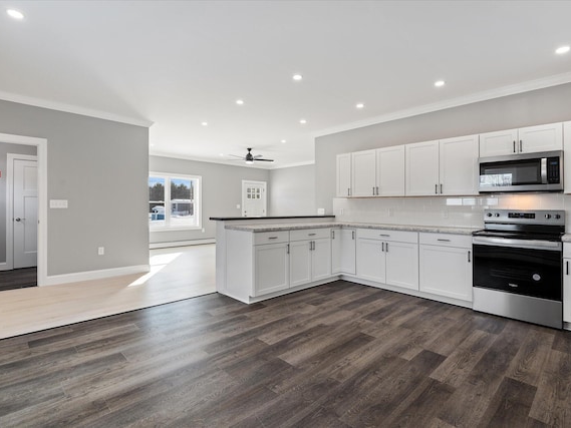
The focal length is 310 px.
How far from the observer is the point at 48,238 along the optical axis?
4.44m

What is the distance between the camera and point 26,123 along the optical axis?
14.0ft

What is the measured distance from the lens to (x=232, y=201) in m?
10.2

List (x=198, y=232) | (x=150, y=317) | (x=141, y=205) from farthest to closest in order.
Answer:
(x=198, y=232) → (x=141, y=205) → (x=150, y=317)

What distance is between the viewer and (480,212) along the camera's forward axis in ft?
13.1

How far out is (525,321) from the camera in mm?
3165

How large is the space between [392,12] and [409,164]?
232 cm

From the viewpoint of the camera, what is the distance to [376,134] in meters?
5.13

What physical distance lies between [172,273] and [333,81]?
3.98 meters

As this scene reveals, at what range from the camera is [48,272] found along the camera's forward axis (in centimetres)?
445

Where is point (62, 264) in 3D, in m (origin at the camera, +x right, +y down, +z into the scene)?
(-3.36, 0.76, 4.57)

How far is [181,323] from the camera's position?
121 inches

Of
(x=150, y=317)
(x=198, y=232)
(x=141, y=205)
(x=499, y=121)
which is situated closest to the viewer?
(x=150, y=317)

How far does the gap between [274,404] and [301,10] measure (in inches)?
108

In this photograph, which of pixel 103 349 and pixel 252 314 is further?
pixel 252 314

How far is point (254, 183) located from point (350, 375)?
9208mm

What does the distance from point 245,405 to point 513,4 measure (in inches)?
131

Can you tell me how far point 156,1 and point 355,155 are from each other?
136 inches

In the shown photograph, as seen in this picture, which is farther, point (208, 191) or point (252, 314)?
point (208, 191)

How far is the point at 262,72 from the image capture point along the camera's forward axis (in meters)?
3.43

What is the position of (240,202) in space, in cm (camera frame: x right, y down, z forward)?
(-155, -38, 1049)

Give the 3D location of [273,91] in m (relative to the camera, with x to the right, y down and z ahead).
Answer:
(-0.16, -1.59, 4.00)

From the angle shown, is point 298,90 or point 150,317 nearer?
point 150,317
